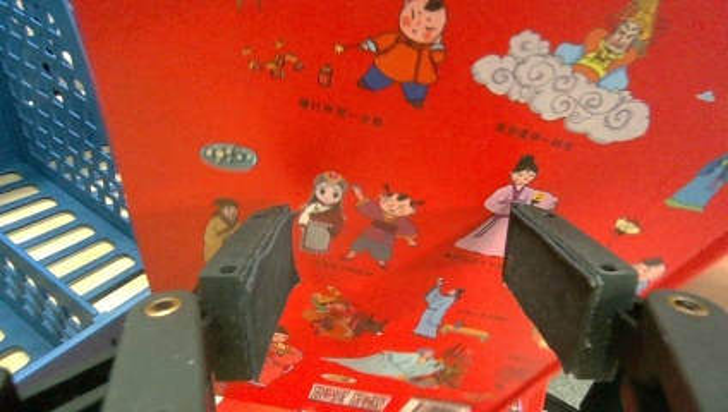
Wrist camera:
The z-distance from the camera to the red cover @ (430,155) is 9.2cm.
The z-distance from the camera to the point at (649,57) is 9.0cm.
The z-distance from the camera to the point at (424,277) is 13.4cm.
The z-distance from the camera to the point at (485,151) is 10.4cm.
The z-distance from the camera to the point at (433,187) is 10.3cm.
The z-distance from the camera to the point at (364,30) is 8.7cm.
